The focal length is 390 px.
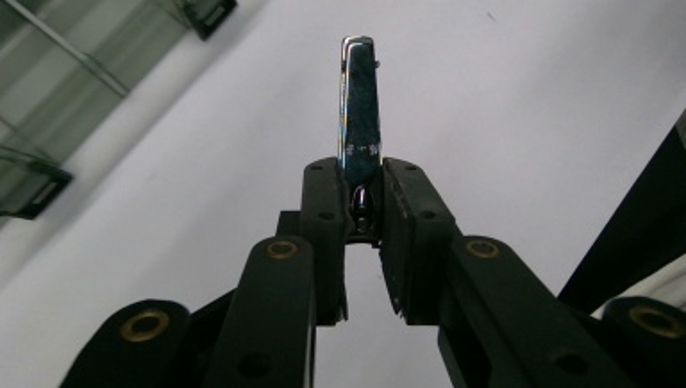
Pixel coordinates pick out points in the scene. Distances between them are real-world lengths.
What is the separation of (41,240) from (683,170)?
440mm

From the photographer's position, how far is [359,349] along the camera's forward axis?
7.53 inches

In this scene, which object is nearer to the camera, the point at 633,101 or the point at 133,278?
the point at 133,278

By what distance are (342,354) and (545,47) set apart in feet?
0.667

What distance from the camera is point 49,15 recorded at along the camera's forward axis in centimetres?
19.2

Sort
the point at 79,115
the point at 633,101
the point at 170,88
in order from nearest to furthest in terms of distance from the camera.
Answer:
the point at 79,115
the point at 170,88
the point at 633,101

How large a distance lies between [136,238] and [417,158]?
146 mm

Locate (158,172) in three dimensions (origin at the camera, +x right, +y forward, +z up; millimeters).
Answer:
(-92, 190, 11)

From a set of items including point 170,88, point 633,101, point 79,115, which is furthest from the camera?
point 633,101

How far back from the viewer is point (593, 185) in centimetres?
21.7

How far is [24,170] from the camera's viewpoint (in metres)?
0.156

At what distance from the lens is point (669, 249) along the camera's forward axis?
298 mm

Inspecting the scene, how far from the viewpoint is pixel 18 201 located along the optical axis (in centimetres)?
16.0

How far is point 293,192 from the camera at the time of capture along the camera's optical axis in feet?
0.645

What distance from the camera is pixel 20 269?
177 millimetres

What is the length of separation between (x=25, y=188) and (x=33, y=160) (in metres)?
0.013

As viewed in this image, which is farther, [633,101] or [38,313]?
[633,101]

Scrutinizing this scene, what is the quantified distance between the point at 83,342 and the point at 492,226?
0.209 metres

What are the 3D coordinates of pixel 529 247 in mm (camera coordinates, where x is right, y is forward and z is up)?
(99, 208, -29)

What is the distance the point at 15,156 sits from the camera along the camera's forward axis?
151 mm

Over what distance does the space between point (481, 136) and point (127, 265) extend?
0.192 metres

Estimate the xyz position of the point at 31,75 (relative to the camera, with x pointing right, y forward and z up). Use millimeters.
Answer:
(-155, 188, 59)

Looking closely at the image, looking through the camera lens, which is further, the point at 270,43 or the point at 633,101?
the point at 633,101
